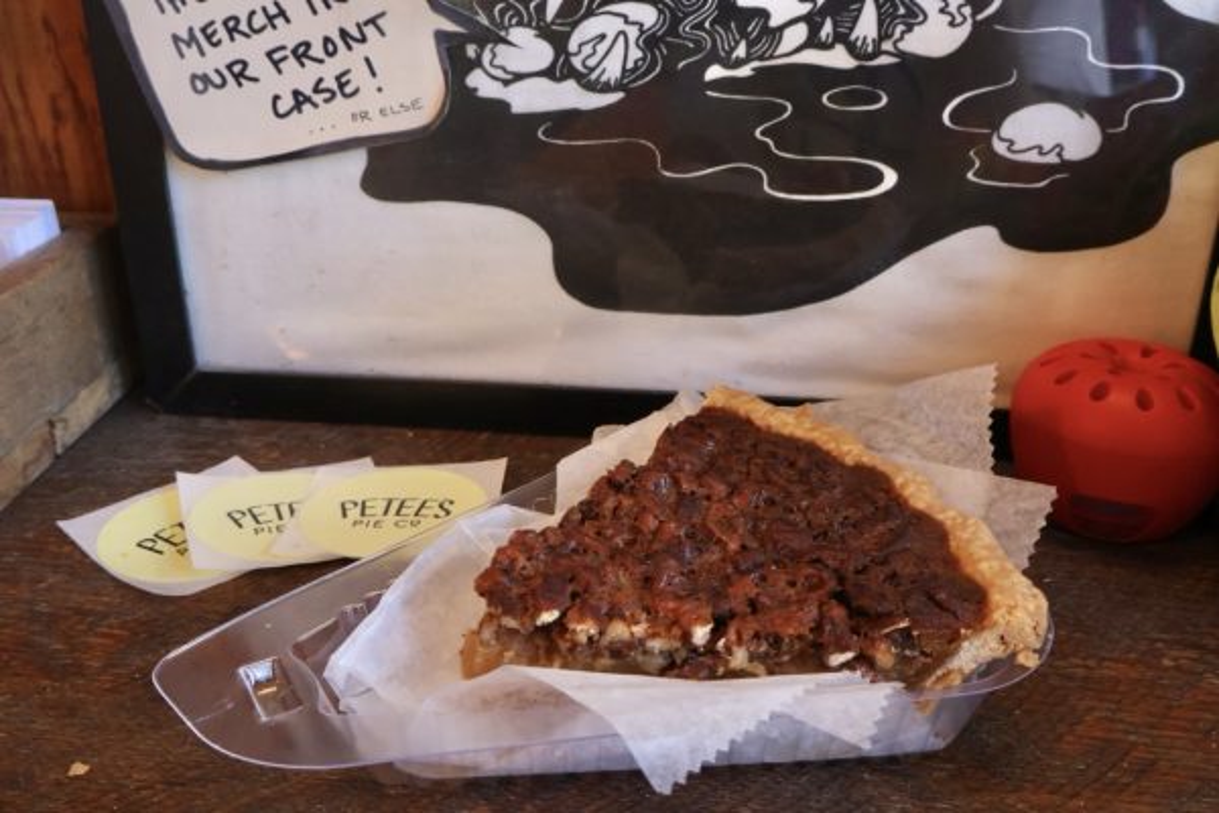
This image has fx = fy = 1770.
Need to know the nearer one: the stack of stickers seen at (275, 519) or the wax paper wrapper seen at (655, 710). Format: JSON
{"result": "wax paper wrapper"}
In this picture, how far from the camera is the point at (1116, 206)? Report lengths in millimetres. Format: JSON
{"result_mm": 469}
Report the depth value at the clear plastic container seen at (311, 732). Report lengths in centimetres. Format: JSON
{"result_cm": 38.8}
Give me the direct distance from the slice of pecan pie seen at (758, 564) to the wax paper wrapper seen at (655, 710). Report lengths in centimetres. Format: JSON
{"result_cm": 6.0}
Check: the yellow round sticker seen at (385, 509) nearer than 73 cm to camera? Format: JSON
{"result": true}
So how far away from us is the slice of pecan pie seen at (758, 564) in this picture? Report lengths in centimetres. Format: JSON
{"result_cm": 41.5}
